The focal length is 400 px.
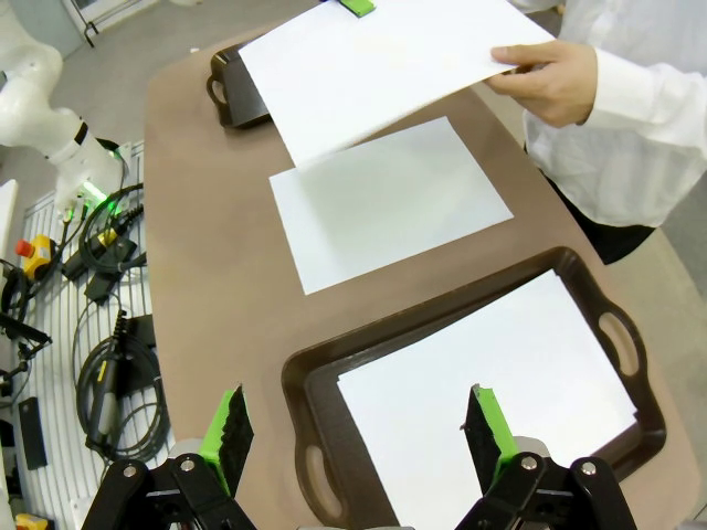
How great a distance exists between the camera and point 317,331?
476mm

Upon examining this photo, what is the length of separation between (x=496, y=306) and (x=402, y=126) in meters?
0.33

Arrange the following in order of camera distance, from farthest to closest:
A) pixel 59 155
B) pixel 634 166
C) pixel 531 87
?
1. pixel 59 155
2. pixel 634 166
3. pixel 531 87

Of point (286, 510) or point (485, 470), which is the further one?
point (286, 510)

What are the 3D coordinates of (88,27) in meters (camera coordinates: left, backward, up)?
(2.743, -2.845, 2.562)

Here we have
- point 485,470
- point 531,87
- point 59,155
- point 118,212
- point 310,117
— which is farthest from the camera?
point 118,212

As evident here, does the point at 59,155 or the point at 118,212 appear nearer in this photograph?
the point at 59,155

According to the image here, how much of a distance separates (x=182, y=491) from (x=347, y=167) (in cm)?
53.9

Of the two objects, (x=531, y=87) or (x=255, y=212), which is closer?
(x=531, y=87)

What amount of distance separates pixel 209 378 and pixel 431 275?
30.6cm

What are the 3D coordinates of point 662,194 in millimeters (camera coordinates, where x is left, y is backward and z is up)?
(-475, -479, 126)

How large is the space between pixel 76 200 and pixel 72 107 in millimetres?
2564

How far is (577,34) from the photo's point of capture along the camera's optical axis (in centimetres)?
42.7

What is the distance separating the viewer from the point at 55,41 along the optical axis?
2720 millimetres

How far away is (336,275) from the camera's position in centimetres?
50.5

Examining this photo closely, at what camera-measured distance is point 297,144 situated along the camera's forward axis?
1.223 feet

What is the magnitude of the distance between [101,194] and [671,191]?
111.4 cm

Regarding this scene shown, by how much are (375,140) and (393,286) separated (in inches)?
9.76

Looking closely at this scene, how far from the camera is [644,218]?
53.7 cm

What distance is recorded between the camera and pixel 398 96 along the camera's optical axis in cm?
34.7

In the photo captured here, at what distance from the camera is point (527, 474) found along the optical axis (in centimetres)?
8.8

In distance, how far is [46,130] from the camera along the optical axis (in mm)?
576

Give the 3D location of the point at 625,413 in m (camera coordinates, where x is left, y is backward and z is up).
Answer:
(-0.319, -0.374, -0.162)
